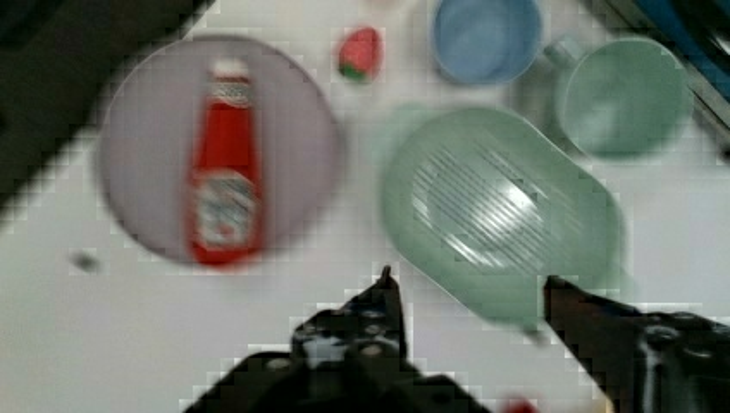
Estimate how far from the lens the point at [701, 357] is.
Approx. 10.8 centimeters.
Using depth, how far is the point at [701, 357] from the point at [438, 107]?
Approx. 48.7 centimeters.
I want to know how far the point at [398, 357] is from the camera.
Approx. 10.8 centimeters.
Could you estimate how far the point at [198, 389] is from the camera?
Approx. 57.7 centimeters.
